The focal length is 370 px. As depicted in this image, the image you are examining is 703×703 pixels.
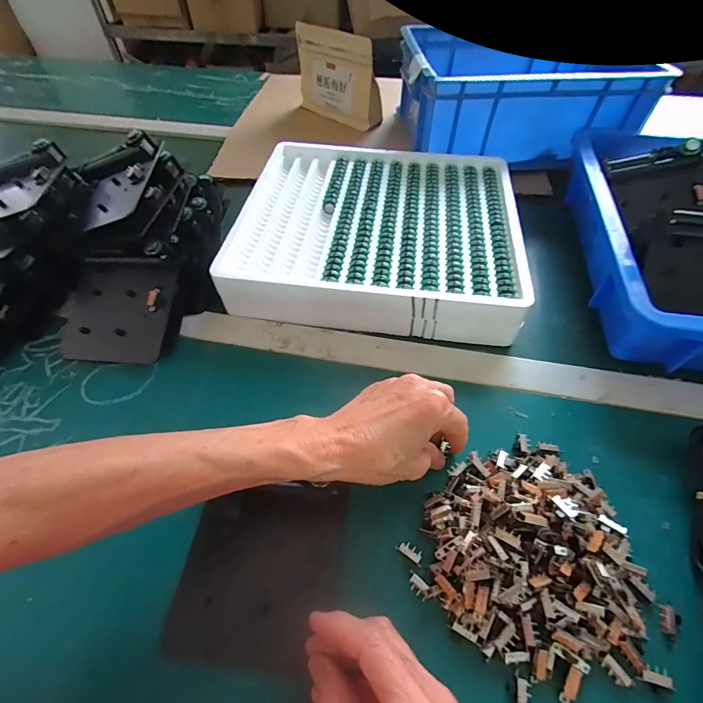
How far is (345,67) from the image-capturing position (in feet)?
2.102

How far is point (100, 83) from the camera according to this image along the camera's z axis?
883 millimetres

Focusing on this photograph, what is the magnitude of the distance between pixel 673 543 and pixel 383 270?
0.325m

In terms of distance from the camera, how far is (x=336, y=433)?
238mm

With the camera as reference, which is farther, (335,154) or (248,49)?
(248,49)

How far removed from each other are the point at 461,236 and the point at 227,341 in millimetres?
284

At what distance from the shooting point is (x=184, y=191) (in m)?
0.447

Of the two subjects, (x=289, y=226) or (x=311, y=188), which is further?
(x=311, y=188)

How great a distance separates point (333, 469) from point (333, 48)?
28.32 inches

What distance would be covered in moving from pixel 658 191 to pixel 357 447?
1.634 feet

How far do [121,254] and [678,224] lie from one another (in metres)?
0.539

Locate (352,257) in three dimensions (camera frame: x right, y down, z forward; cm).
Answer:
(0.1, -10.1, 40.2)

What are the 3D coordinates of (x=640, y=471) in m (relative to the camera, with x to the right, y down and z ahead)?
(0.237, 0.099, 0.304)

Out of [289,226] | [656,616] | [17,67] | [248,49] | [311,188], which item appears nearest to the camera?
[656,616]

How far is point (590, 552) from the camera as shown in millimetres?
250

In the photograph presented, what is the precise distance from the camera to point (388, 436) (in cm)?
24.0

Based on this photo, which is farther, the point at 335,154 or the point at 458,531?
the point at 335,154

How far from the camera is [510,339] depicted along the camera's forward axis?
0.380m

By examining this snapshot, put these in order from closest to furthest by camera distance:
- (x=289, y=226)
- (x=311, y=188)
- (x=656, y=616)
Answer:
1. (x=656, y=616)
2. (x=289, y=226)
3. (x=311, y=188)

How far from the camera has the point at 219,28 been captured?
1.604m

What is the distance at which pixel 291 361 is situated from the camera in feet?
1.254

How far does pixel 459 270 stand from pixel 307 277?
0.521 ft

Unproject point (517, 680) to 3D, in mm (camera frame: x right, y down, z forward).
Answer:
(101, 200, 226)
